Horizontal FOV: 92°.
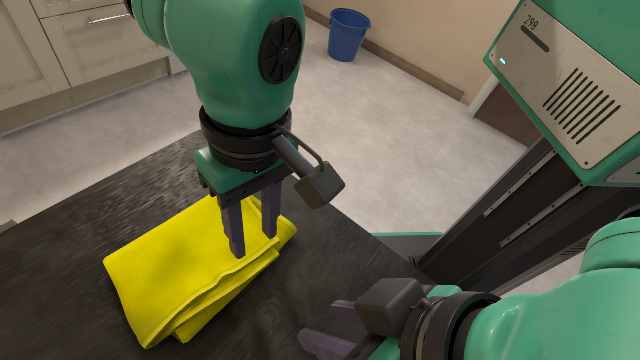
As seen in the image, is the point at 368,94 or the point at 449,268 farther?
the point at 368,94

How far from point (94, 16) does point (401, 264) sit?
149.5 centimetres

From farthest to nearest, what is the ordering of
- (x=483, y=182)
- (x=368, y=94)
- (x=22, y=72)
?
(x=368, y=94)
(x=483, y=182)
(x=22, y=72)

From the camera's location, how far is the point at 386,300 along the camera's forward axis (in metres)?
0.18

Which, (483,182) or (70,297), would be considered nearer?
(70,297)

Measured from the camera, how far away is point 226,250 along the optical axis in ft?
1.26

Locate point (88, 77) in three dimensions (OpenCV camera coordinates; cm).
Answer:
(-100.3, -44.4, 134.7)

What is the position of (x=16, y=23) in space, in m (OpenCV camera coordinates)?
(-1.037, -0.535, 1.062)

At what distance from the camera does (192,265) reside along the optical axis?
1.197 ft

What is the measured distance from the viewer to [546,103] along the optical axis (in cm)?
37.1

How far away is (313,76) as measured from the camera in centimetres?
201.5

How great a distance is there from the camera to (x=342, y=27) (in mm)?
2002

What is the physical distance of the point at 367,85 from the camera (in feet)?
6.81

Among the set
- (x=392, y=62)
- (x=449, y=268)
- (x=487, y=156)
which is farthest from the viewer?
(x=392, y=62)

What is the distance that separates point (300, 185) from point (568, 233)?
0.55 metres

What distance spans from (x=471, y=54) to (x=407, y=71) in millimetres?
444

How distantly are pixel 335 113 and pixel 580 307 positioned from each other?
175.6 cm

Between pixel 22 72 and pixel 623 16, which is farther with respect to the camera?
pixel 22 72

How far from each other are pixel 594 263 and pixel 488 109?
215.4 cm

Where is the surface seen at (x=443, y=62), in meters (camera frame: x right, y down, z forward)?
(0.838, -0.797, 2.108)

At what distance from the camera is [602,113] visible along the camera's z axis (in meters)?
0.31

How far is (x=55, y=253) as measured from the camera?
36.0 centimetres

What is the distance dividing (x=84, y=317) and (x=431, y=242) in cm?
97.4
